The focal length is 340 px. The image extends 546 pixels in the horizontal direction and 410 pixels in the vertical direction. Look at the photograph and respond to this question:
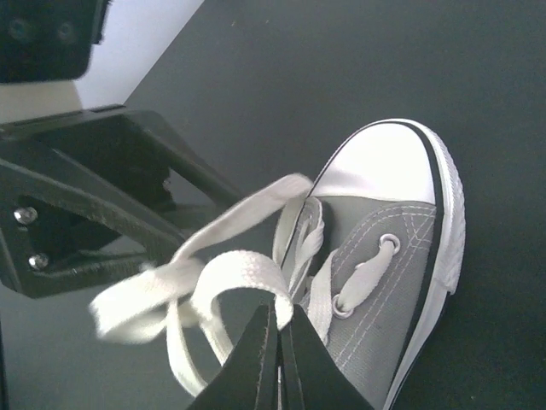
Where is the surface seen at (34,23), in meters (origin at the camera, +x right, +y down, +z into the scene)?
(-0.089, -0.069, 0.125)

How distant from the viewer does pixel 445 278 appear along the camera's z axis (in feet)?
0.449

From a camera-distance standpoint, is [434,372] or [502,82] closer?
[434,372]

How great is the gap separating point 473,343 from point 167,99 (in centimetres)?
47.7

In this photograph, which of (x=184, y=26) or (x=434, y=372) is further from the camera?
(x=184, y=26)

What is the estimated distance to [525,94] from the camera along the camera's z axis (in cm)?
18.5

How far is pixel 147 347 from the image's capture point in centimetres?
25.7

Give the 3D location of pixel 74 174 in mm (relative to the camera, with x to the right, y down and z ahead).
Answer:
(-72, -12, 122)

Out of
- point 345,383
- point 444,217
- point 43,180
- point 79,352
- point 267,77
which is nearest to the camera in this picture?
point 345,383

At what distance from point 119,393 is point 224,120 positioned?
10.58 inches

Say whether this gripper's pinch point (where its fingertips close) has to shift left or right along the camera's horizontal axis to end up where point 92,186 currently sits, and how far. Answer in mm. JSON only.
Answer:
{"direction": "left", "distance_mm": 68}

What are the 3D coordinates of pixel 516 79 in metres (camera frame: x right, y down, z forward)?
(0.144, -0.074, 0.192)

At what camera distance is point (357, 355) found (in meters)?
0.126

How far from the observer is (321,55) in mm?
318

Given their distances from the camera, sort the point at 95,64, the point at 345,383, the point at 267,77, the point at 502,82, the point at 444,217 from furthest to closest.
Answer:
the point at 95,64 → the point at 267,77 → the point at 502,82 → the point at 444,217 → the point at 345,383

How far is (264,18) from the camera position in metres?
0.441

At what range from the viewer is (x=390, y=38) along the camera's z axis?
0.273 meters

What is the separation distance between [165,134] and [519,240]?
176 mm

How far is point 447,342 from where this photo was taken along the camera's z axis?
5.86 inches

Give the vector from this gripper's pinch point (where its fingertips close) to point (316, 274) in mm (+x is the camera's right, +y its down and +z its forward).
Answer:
(17, -5, 44)

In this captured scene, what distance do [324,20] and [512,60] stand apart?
20.4 centimetres

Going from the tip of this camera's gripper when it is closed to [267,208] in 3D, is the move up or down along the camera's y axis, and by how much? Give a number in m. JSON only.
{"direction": "up", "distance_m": 0.032}

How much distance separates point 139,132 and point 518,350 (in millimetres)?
193

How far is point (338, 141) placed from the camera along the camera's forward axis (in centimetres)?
24.9

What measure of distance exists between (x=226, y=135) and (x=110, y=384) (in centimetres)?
24.4

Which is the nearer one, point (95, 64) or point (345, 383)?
point (345, 383)

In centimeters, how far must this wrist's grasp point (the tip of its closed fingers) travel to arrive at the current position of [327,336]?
4.2
